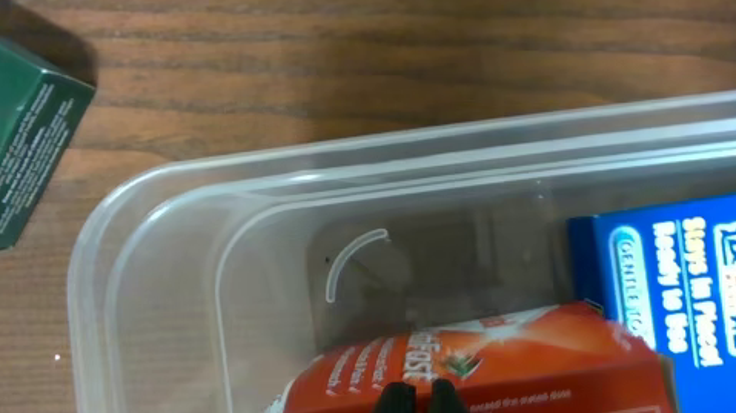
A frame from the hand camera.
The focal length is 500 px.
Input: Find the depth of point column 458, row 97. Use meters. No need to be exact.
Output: 0.17 meters from the camera.
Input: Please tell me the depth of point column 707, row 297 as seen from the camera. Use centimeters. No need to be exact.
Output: Close to 13 centimeters.
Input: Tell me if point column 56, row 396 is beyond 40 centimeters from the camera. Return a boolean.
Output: false
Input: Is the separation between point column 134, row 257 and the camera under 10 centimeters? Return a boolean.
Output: false
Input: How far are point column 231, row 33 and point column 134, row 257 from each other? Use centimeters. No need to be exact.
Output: That's roughly 8 centimeters.
